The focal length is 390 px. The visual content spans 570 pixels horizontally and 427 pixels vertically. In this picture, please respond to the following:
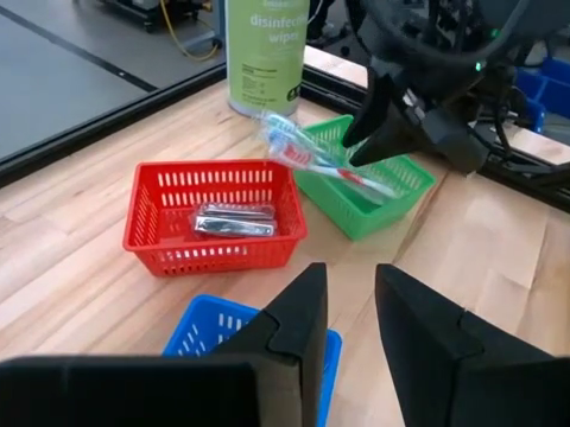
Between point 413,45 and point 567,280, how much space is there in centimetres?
32.0

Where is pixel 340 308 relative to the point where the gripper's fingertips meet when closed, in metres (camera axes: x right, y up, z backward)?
(0.032, -0.069, -0.245)

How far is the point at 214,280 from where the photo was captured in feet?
1.201

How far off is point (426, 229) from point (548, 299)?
14.3 cm

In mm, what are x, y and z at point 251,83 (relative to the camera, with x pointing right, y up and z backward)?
(-45, 178, -533)

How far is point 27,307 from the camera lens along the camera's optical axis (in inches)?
13.18

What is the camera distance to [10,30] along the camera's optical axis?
2603 millimetres

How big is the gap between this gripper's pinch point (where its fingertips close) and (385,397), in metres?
0.237

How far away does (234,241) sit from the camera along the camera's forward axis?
333 millimetres

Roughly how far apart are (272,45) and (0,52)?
2.616m

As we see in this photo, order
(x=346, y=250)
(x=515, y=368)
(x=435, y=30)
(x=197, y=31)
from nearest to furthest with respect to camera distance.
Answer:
(x=515, y=368) → (x=435, y=30) → (x=346, y=250) → (x=197, y=31)

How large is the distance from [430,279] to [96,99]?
7.261 feet

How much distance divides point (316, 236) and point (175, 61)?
2460 mm

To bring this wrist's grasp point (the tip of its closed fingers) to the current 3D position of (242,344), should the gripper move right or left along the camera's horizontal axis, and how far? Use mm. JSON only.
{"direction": "left", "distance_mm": 26}

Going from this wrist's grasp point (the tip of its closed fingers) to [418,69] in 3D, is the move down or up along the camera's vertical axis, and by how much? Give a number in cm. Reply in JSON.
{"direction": "up", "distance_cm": 13.4}

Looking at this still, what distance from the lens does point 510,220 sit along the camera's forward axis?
456mm

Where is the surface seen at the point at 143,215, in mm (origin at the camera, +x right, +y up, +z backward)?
(-130, -2, -366)

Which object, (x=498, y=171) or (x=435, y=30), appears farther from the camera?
(x=498, y=171)

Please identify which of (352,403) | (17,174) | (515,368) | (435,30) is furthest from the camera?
(17,174)

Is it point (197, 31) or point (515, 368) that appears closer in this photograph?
point (515, 368)

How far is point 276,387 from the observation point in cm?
4.4

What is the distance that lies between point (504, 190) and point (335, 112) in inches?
10.77

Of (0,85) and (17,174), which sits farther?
(0,85)

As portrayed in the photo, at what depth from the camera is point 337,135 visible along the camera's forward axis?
494mm

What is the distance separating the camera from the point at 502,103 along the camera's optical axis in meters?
0.478

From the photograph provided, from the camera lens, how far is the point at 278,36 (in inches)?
19.04

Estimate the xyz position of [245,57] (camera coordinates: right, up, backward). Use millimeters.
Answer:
(-51, 205, -510)
